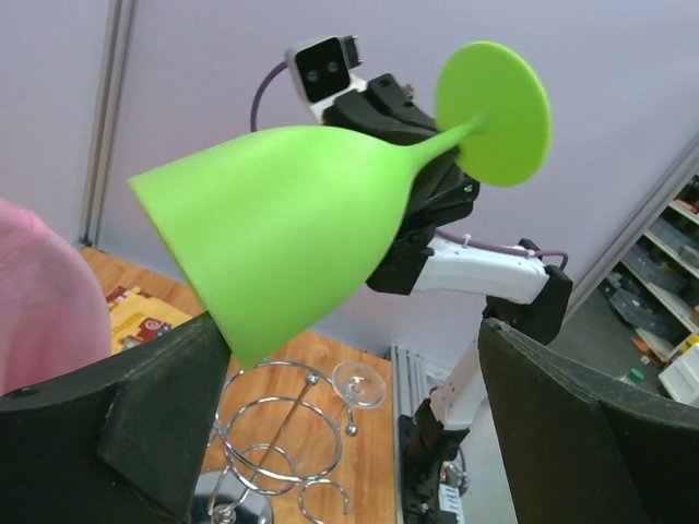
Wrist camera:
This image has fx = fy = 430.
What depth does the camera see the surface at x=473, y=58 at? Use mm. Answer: 203 millimeters
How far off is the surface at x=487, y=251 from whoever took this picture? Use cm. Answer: 50.0 centimeters
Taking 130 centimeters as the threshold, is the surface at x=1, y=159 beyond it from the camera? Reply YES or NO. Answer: NO
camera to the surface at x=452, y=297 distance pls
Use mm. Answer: 972 millimeters
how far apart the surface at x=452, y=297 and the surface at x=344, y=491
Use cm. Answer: 48.1 centimeters
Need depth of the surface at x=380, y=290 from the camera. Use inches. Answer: 17.5 inches
